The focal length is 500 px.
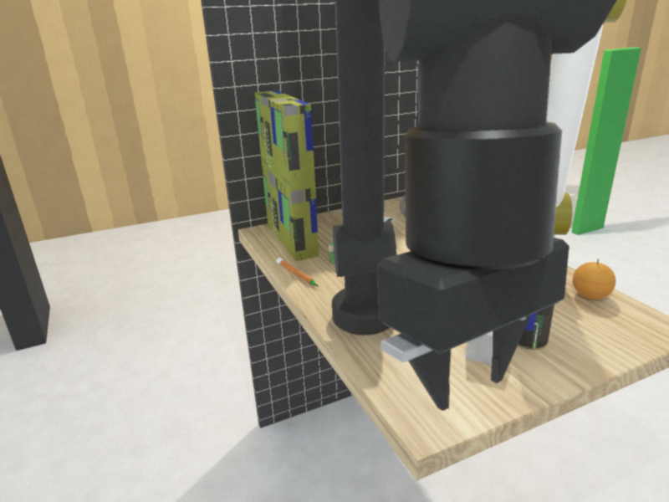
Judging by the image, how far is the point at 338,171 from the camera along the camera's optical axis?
1.202 metres

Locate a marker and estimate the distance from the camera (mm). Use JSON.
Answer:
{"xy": [297, 272], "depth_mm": 925}

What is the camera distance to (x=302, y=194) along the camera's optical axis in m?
0.938

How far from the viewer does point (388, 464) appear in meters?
1.274

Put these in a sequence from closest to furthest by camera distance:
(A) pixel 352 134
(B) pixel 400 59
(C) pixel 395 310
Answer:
1. (B) pixel 400 59
2. (C) pixel 395 310
3. (A) pixel 352 134

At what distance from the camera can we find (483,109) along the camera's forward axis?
21.4 cm

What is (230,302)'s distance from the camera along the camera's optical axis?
6.670ft

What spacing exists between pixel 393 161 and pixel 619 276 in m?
1.393

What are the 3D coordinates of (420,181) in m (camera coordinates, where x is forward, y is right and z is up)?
(0.235, 0.040, 0.032)

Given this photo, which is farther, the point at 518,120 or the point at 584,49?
the point at 584,49

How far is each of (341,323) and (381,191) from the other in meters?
0.211

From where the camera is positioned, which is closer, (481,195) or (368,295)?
(481,195)

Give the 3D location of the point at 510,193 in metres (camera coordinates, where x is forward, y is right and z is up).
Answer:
(0.217, 0.077, 0.025)

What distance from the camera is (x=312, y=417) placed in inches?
56.41

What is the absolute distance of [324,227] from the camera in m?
1.138

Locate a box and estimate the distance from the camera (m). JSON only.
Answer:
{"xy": [288, 171], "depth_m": 0.909}

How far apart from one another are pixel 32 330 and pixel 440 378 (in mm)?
1902

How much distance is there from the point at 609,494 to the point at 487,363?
782mm

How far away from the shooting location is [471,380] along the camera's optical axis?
2.142 feet
